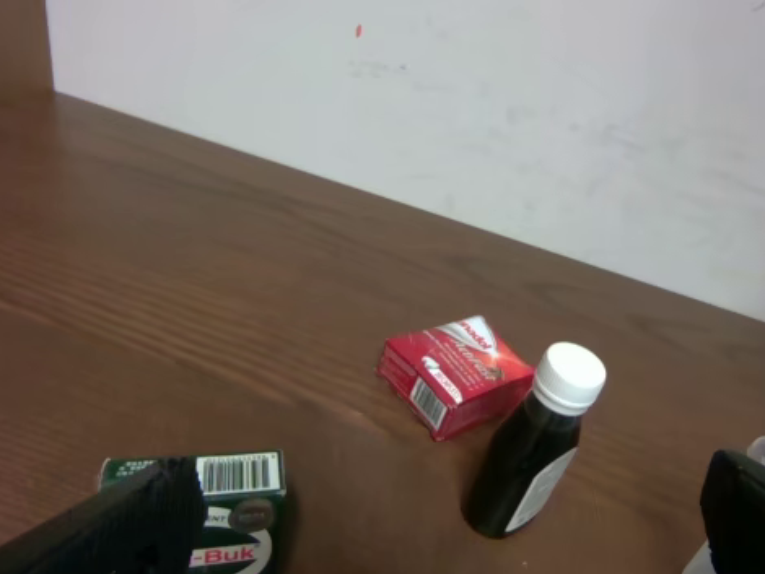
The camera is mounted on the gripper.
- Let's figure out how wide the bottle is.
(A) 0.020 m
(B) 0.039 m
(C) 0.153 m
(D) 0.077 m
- B
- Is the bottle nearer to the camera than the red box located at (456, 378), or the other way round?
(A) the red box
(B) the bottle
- B
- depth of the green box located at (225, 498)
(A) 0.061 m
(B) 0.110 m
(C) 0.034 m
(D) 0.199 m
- D
